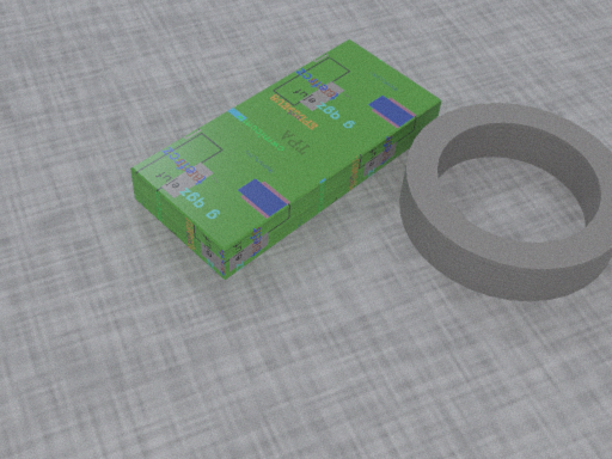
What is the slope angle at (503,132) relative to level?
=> 90°
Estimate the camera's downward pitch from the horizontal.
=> 50°
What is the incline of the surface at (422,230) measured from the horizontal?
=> 90°
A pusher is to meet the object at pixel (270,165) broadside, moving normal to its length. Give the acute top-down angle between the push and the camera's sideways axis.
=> 42°
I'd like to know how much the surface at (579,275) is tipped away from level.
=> 90°
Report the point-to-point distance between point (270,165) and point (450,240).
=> 9.0 centimetres
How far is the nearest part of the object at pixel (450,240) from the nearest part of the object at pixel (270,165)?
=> 0.8 centimetres
